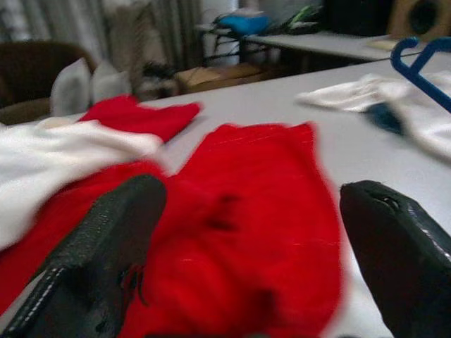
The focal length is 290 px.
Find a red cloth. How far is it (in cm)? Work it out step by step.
Position in the image: (120, 113)
Opposite edges: (87, 112), (188, 123)
Apparent span = sqrt((188 - 87)^2 + (123 - 112)^2) = 102 px
Actual span ≈ 14.3 cm
Depth = focal length * actual span / apparent span = 290 * 14.3 / 102 = 40.7 cm
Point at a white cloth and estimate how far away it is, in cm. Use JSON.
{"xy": [47, 155], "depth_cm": 16.0}
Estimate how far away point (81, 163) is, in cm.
16.3
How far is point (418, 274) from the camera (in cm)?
6.3
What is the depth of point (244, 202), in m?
0.217
